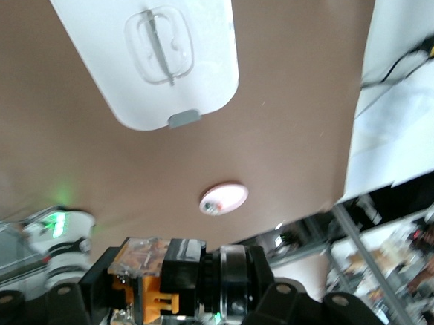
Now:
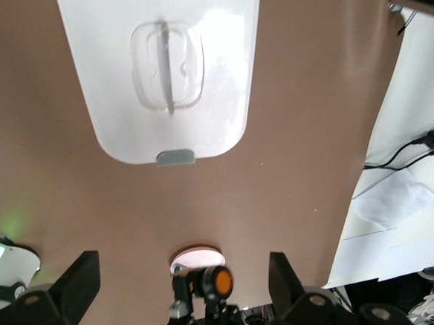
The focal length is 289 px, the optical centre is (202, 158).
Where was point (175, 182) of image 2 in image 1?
[188, 134]
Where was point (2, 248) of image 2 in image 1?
[60, 214]
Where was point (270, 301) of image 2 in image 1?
[294, 219]
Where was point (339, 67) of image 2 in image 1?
out of view
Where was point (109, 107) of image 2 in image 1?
[120, 90]
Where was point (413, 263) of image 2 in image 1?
[425, 163]
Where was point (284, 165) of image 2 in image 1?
[284, 100]
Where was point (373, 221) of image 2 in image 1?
[379, 135]
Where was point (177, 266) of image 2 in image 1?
[206, 203]
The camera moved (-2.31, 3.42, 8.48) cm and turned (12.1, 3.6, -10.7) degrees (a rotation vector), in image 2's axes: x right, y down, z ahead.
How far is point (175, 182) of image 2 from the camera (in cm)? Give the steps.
In image 1: (188, 134)
Lens distortion: small
Corrected for the turn = (188, 134) rotated by (-12.1, -3.6, 10.7) degrees = (169, 191)
Disparity in y = 191 - 182 = 9 px, too small to triangulate
Estimated depth ≈ 73.4 cm
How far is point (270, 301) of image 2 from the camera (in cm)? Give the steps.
In image 1: (294, 219)
Lens distortion: small
Corrected for the turn = (294, 219) rotated by (-12.1, -3.6, 10.7) degrees = (261, 301)
Disparity in x = 261 - 270 = -9 px, too small to triangulate
Estimated depth ≈ 128.9 cm
